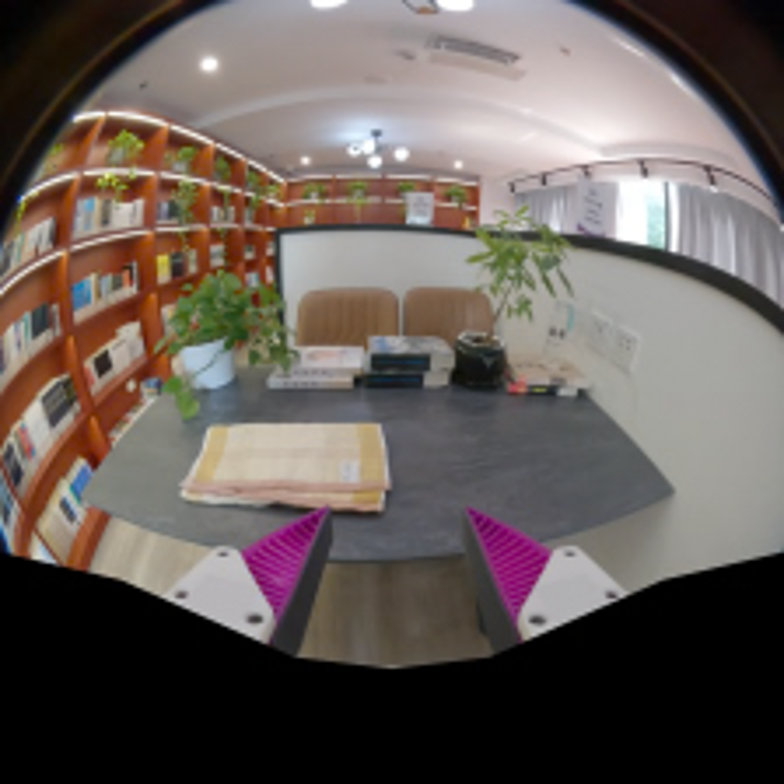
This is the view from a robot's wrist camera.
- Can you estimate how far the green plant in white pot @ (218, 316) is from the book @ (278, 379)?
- 21.5 centimeters
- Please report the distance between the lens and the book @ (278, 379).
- 71.5 centimeters
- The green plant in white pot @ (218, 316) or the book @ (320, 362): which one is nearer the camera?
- the green plant in white pot
